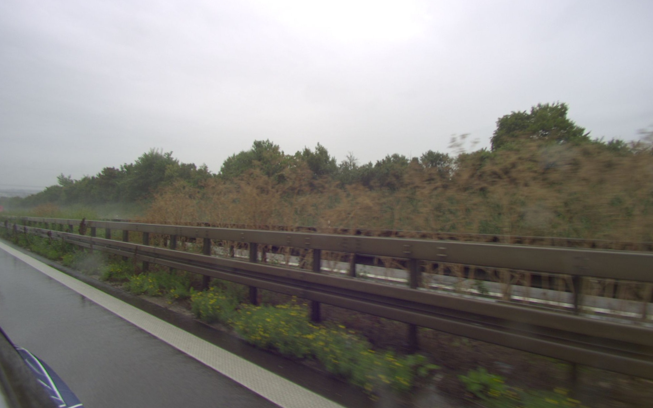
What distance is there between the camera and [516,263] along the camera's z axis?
2.69m

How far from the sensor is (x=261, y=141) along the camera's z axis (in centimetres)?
5074

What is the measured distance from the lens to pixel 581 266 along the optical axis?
2.44 meters

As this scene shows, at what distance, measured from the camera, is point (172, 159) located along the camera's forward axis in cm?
7493

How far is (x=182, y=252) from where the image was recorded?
443 inches

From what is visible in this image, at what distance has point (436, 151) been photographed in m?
31.2

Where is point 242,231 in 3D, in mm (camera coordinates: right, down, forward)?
(-1957, 629, 7952)

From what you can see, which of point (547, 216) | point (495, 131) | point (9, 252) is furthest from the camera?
point (495, 131)

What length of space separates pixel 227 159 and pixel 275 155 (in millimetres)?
18867

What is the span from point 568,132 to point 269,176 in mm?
34287

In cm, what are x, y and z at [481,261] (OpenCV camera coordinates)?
(127, 46, 285)

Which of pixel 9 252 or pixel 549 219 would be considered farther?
pixel 9 252

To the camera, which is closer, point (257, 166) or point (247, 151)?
point (257, 166)

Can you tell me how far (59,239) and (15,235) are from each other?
314 inches

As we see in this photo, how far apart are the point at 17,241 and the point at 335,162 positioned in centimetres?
3522

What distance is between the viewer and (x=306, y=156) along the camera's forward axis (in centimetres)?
4495

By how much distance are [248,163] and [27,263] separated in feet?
147

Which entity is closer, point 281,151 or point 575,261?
point 575,261

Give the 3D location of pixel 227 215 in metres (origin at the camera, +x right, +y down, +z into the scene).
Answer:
(-2.42, 0.27, 8.29)

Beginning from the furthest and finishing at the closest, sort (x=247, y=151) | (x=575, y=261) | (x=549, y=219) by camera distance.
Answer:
(x=247, y=151), (x=549, y=219), (x=575, y=261)

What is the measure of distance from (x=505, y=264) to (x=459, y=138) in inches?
83.1

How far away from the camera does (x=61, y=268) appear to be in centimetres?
931

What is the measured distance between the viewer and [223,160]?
2233 inches
